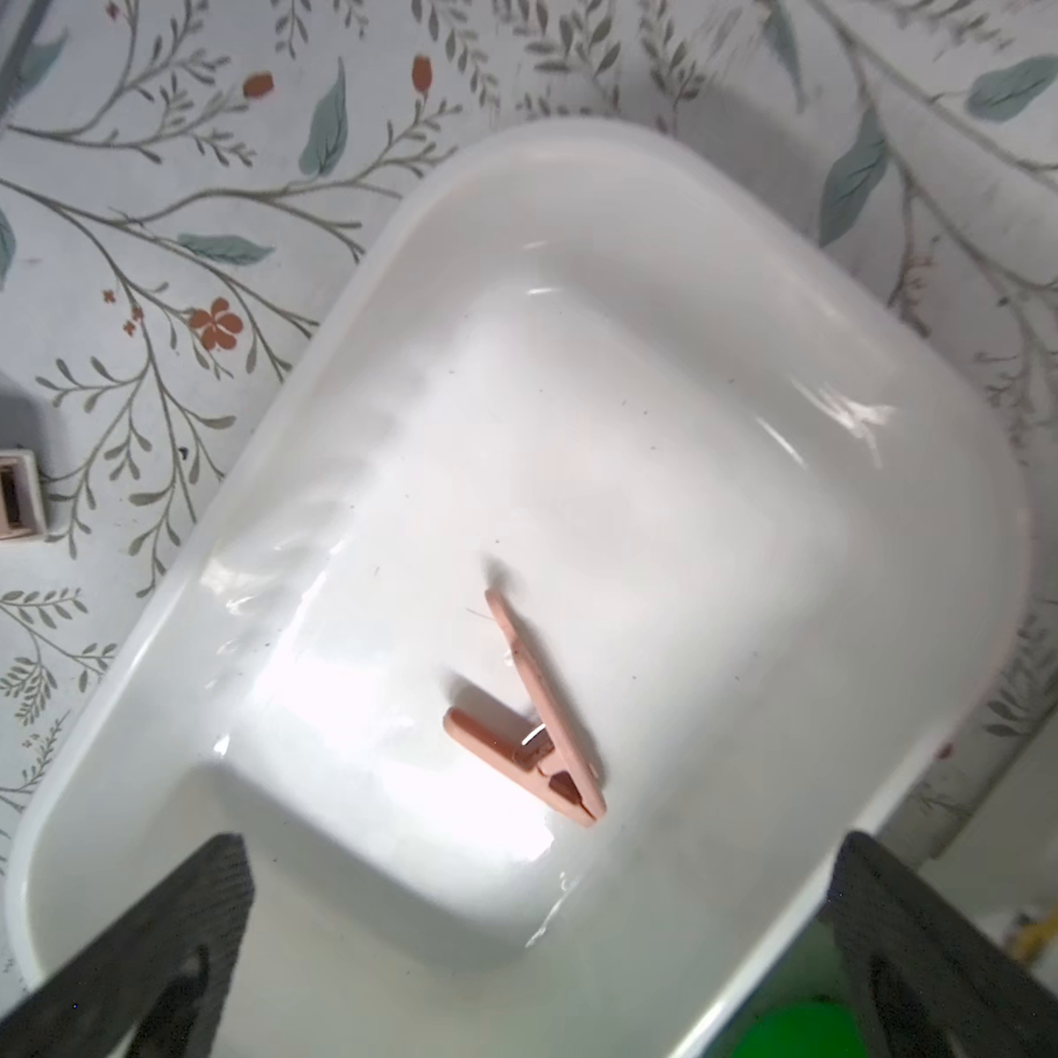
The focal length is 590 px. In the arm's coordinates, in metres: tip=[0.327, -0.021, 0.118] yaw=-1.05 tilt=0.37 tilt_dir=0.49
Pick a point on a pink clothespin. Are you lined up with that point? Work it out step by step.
Pink clothespin: at (546, 762)
Spot straight below the gripper: (534, 671)
Gap right in the image: about 0.004 m
Gap up in the image: about -0.028 m
Image right, in the arm's axes = (cos(yaw), sin(yaw)) = (cos(-1.05), sin(-1.05)) = (0.498, -0.867)
Image up, in the arm's axes = (-sin(yaw), cos(yaw)) = (0.867, 0.498)
Move = gap right * image right + gap up * image up = 0.004 * (0.498, -0.867) + (-0.028) * (0.867, 0.498) = (-0.022, -0.017) m
New position = tip + move = (0.327, -0.021) + (-0.022, -0.017) = (0.305, -0.038) m
Length of the move = sqrt((-0.022)^2 + (-0.017)^2) = 0.028 m
Lined up (within 0.02 m)? 0.028 >= 0.02, so no
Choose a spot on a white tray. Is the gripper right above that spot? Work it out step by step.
White tray: at (604, 394)
Spot straight below the gripper: (534, 671)
Gap right in the image: about 0.023 m
Gap up in the image: about 0.080 m
Image right, in the arm's axes = (cos(yaw), sin(yaw)) = (cos(-1.05), sin(-1.05)) = (0.498, -0.867)
Image up, in the arm's axes = (-sin(yaw), cos(yaw)) = (0.867, 0.498)
Move = gap right * image right + gap up * image up = 0.023 * (0.498, -0.867) + 0.080 * (0.867, 0.498) = (0.081, 0.020) m
New position = tip + move = (0.327, -0.021) + (0.081, 0.020) = (0.408, -0.001) m
Length of the move = sqrt(0.081^2 + 0.020^2) = 0.083 m
Lined up (within 0.02 m)? 0.083 >= 0.02, so no
